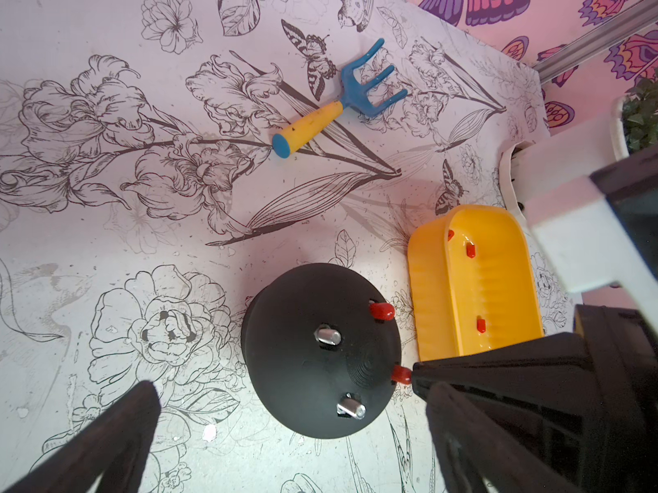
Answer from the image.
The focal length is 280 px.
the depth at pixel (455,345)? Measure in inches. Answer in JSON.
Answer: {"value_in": 11.9}
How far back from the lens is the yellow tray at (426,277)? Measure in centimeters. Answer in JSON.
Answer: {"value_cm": 33.8}
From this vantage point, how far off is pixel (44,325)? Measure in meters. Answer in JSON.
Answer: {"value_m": 0.171}
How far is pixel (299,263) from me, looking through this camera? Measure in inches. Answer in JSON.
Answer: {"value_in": 11.3}
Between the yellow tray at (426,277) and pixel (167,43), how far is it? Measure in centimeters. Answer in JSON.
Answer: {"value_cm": 35.4}
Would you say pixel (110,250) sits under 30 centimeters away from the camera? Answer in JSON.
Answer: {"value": true}
